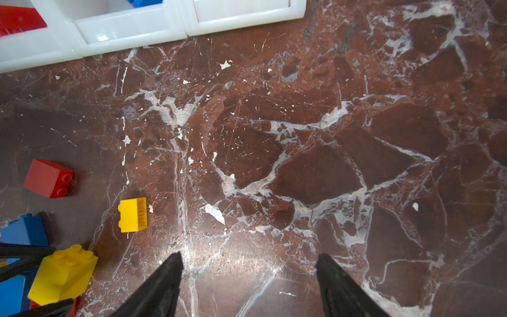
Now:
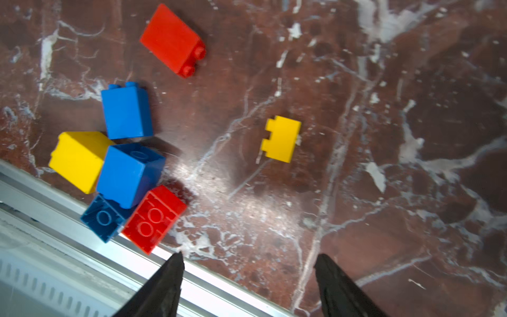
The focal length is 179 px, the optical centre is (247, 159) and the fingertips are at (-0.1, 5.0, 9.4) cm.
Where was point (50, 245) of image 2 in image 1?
out of view
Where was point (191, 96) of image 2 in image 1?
[71, 207]
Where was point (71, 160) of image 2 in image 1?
out of view
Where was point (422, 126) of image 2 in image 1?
[229, 166]
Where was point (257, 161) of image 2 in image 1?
[127, 236]
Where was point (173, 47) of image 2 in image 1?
[44, 182]
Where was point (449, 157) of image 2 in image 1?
[257, 179]
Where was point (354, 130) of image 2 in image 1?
[186, 187]
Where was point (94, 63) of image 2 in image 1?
[3, 210]
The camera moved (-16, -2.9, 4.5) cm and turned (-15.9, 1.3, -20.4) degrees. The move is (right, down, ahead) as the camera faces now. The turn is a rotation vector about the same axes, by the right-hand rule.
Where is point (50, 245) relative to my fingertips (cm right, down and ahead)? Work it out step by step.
In image 1: out of view, so can't triangulate
Estimated depth ≈ 19.6 cm
Right of the camera ≈ -21.7 cm
Down from the camera ≈ 8.9 cm
Offset = (right, down, depth) − fingertips = (-21.7, 8.9, 19.6) − (-0.1, 5.0, 9.4) = (-21.6, 3.9, 10.2) cm
Would closing now pinch that exact spot? no
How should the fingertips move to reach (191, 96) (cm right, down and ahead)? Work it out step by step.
In image 1: (71, 207)
Lens distortion: small
Corrected for the turn = (71, 207) rotated by (15.9, -1.3, 20.4) degrees = (63, 91)
Shift in x = 63 − 191 = -128 px
Pixels from centre = 63 − 247 = -184 px
Depth = (focal length × move right − pixels from centre × move ahead) / shift = (179 × (-16) − (-184) × 4.5) / (-128) = (-2864 − (-828)) / (-128) = -2036 / (-128) = 15.9 cm
Right of the camera ≈ -5.0 cm
Down from the camera ≈ -5.2 cm
Offset = (right, down, depth) − fingertips = (-5.0, -5.2, 15.9) − (-0.1, 5.0, 9.4) = (-4.9, -10.2, 6.5) cm
Would closing now pinch that exact spot? no
